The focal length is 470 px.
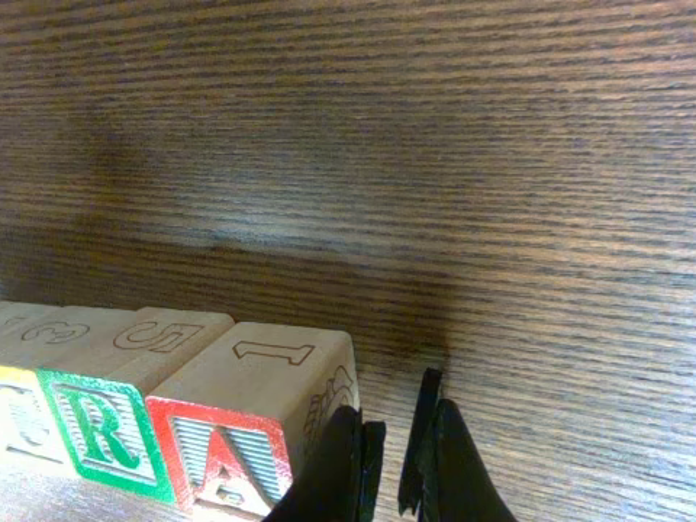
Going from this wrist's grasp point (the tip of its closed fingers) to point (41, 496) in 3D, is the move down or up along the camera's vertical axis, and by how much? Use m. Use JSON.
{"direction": "down", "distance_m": 0.060}

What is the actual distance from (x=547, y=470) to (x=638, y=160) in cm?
6.5

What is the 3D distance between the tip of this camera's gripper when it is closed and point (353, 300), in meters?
0.027

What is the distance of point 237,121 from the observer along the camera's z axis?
0.096 meters

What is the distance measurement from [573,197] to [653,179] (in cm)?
1.2

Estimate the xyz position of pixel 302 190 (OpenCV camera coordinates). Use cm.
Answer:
(-0.9, -1.4, 9.6)

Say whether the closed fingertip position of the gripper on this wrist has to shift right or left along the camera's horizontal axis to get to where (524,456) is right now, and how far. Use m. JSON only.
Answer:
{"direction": "right", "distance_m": 0.034}

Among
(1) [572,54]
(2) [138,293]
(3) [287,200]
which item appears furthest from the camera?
(2) [138,293]

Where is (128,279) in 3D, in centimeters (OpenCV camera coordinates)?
(-5.8, 0.5, 12.5)

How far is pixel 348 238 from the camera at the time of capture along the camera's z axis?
0.314 feet

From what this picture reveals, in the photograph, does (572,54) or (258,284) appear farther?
(258,284)

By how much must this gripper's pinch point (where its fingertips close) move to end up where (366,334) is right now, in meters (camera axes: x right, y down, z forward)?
(0.001, -0.019, 0.007)

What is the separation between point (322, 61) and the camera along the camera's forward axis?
0.280ft

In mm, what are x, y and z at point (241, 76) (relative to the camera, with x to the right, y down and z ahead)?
(-21, -36, 92)

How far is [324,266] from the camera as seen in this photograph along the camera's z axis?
0.329 feet

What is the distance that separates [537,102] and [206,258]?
0.078m

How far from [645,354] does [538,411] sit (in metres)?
0.023

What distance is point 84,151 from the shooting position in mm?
116

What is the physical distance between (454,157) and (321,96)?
27 mm

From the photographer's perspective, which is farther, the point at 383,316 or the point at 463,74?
the point at 383,316

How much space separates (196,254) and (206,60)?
0.143 feet

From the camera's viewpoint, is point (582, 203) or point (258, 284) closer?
point (582, 203)

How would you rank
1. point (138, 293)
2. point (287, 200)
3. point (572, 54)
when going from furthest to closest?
point (138, 293), point (287, 200), point (572, 54)

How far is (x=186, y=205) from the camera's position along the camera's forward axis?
10.9 cm

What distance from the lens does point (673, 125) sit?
68 mm

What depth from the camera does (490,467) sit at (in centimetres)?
10.2

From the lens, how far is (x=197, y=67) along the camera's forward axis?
9.6 centimetres
